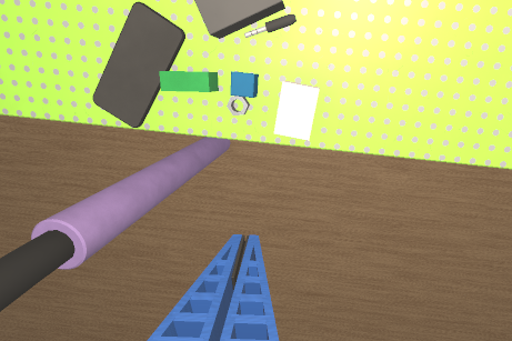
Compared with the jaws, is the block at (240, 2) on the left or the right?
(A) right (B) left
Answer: (B)
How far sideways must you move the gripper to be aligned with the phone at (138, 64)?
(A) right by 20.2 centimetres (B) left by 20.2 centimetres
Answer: (B)
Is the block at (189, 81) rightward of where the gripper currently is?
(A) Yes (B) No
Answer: (B)
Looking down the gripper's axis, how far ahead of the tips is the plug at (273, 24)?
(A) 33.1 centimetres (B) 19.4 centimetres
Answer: (A)
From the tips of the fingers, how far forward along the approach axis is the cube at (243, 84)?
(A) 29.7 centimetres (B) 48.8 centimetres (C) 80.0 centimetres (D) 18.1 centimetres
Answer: (A)
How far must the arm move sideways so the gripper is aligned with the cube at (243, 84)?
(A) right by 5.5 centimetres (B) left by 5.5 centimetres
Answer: (B)
